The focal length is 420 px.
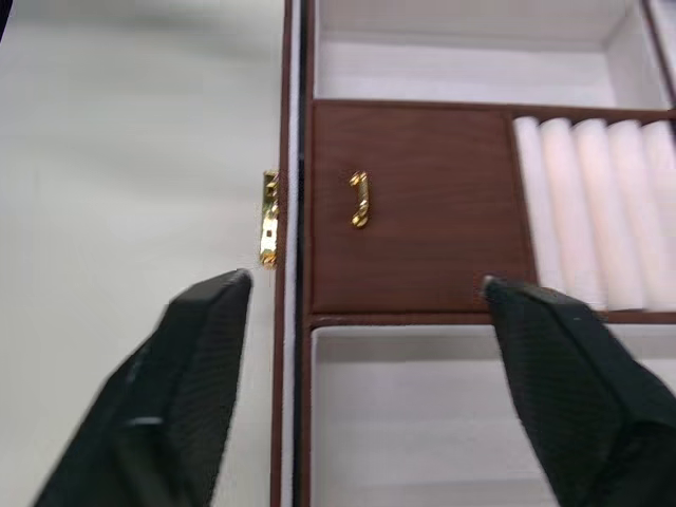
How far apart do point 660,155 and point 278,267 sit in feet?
0.54

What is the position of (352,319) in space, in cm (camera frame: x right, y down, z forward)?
(0.4, 2.1, 13.0)

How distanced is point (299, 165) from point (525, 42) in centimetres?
14.5

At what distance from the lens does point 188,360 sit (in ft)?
0.20

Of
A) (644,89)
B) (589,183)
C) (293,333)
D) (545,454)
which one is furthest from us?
(644,89)

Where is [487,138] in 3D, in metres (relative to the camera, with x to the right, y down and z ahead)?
(0.057, -0.043, 0.156)

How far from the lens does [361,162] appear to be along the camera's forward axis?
14.8 cm

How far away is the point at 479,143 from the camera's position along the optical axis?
0.510ft

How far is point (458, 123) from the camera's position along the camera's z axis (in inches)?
6.20

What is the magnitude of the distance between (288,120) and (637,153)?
0.14 metres

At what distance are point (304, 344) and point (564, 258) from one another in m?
0.10

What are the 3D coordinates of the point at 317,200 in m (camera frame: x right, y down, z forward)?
(-0.007, -0.018, 0.143)

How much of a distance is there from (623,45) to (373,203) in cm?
16.2

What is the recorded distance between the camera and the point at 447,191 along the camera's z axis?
147 millimetres

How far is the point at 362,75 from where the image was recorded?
217 millimetres

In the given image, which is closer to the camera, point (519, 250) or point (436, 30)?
point (519, 250)

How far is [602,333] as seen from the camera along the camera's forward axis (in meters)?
0.07

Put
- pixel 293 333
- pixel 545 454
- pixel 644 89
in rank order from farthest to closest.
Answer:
1. pixel 644 89
2. pixel 293 333
3. pixel 545 454

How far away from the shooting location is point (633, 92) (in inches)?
7.58

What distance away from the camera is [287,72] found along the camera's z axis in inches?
6.77

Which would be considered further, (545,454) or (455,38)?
(455,38)

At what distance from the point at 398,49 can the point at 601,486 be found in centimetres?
20.1
